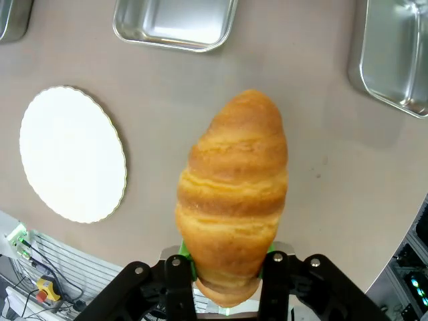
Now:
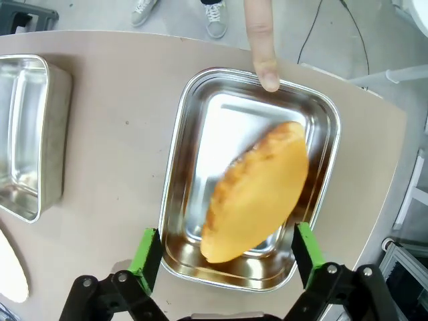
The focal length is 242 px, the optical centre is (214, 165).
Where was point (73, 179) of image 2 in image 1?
[244, 25]
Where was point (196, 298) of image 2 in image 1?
[355, 149]
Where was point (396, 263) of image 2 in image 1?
[426, 206]
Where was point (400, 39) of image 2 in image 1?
out of view
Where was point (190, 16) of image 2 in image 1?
out of view
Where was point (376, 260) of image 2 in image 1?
hidden
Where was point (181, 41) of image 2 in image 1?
out of view
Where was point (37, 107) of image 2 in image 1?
out of view
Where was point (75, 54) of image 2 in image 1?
out of view
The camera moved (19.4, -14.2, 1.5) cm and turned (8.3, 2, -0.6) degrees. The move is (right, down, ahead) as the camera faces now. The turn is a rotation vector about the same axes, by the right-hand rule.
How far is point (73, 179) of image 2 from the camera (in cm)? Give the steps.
In image 1: (244, 25)
Lens distortion: too large to triangulate
Depth by eye: about 25.3 cm
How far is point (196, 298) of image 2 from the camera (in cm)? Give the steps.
In image 1: (355, 149)
Lens distortion: too large to triangulate
Depth by eye: about 26.6 cm
